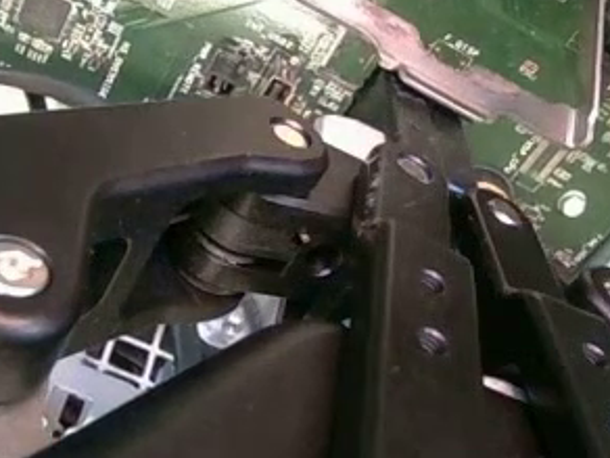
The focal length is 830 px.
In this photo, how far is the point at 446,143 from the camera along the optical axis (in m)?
0.15

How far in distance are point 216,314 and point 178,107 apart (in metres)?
0.03

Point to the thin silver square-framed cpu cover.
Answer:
(498, 90)

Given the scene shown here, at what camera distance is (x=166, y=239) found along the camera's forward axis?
4.37 inches

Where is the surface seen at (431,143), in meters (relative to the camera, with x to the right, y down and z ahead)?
(0.023, -0.016, 0.148)

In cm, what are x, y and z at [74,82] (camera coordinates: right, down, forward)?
(-5.9, -3.8, 21.4)

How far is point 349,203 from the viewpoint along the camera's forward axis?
12.4 cm

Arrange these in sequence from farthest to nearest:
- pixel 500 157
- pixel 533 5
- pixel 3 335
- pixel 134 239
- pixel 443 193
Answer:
pixel 500 157 → pixel 533 5 → pixel 443 193 → pixel 134 239 → pixel 3 335

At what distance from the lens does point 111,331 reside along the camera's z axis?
9.9 cm

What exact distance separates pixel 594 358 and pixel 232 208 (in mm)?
49

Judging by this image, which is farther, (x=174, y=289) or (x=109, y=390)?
(x=109, y=390)

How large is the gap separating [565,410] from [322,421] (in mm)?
26

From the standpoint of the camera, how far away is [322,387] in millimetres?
80

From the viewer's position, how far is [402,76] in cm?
16.3

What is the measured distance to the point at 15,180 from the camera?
0.08 metres

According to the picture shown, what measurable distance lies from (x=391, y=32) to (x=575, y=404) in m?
0.10

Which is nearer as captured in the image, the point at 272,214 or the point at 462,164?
the point at 272,214

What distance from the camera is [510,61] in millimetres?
203
